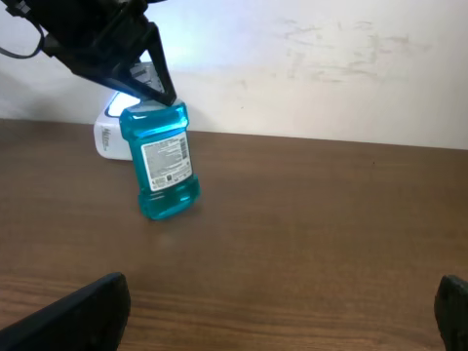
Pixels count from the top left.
The bottle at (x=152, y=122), left of the hand or right of it?
Left.
What's the forward offset of the bottle from the fingertips along the tool axis?
9.4 in.
